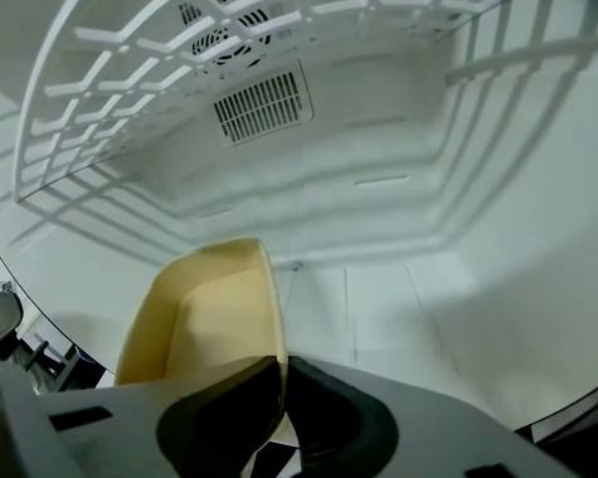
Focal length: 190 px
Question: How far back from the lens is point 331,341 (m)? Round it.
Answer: 0.15

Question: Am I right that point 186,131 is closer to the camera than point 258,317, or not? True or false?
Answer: false

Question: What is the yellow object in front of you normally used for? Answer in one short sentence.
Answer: It looks like a tray or container, normally used for holding things.

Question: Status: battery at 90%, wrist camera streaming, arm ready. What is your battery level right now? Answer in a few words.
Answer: Battery at 90%.

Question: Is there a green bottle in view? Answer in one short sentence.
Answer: No, I can't see a green bottle.

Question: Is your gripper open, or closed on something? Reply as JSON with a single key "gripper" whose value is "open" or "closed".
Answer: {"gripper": "closed"}

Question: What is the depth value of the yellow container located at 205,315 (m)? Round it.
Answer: 0.16

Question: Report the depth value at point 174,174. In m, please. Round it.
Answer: 0.22

